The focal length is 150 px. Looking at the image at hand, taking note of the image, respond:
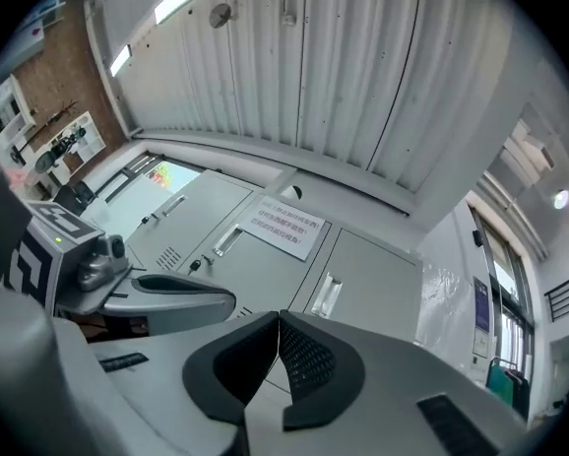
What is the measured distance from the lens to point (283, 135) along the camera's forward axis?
54.78 inches

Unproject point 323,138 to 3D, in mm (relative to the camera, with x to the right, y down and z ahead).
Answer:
(353, -810, 1224)

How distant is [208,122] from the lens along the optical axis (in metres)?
1.648

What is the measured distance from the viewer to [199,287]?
126 millimetres

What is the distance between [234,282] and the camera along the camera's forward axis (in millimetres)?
319

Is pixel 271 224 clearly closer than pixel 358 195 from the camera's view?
Yes

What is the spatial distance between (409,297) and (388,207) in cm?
109.1

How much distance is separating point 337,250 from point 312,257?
7.1 centimetres

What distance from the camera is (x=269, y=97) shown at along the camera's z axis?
1148mm

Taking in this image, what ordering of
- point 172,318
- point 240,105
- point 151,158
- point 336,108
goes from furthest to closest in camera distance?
point 151,158 → point 240,105 → point 336,108 → point 172,318

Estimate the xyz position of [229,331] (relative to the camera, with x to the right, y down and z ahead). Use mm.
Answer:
(-29, 56, 67)

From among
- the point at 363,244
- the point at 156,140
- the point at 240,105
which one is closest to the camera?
the point at 363,244

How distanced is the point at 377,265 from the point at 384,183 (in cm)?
112.2

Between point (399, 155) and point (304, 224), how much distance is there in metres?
1.188

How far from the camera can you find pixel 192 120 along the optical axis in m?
1.717

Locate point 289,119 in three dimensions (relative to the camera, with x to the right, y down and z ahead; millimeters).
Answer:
(58, -1016, 1233)

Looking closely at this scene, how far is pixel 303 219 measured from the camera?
0.437 meters

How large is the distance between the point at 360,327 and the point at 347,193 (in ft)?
3.756

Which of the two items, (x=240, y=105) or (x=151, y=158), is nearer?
(x=240, y=105)

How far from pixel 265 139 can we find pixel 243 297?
166.3 centimetres

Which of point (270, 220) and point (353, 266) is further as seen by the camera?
point (270, 220)

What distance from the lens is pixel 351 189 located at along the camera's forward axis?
1.253 metres

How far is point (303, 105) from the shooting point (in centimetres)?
107.7
